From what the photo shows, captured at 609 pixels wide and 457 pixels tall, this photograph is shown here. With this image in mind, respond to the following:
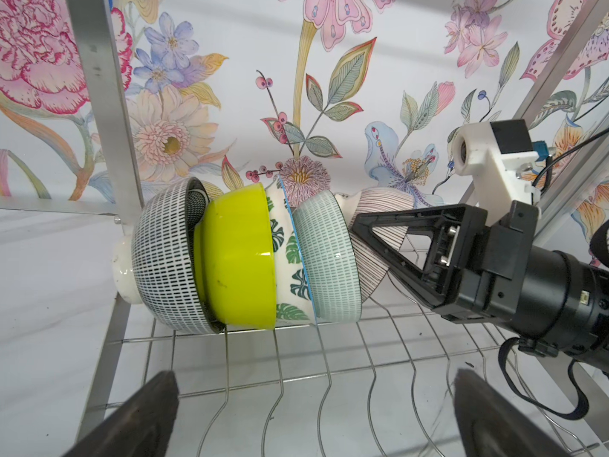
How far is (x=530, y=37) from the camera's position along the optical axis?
354mm

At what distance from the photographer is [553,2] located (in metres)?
0.331

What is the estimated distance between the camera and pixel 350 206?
0.242 metres

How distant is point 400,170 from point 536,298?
12.65 inches

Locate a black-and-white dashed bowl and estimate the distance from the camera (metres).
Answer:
(163, 261), 0.176 metres

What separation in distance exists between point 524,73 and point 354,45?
250mm

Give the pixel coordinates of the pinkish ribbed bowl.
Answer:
(370,269)

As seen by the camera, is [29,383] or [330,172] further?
[330,172]

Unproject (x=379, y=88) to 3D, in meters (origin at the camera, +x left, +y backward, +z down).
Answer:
(-0.100, -0.373, -0.173)

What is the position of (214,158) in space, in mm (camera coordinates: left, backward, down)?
(120, -390, -88)

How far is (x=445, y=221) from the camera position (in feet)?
0.638

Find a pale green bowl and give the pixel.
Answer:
[327,261]

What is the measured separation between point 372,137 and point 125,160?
0.310m

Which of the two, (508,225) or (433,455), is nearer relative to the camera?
(508,225)

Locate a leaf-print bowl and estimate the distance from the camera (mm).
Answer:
(285,250), 191 mm

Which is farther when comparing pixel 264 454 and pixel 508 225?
pixel 264 454

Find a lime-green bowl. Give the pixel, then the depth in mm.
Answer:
(238, 261), 190 mm

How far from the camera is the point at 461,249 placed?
7.13 inches

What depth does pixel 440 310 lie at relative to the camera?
0.189 metres

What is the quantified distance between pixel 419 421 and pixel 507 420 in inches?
8.55

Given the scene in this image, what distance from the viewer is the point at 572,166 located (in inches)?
18.59

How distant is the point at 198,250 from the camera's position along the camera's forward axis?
7.71 inches
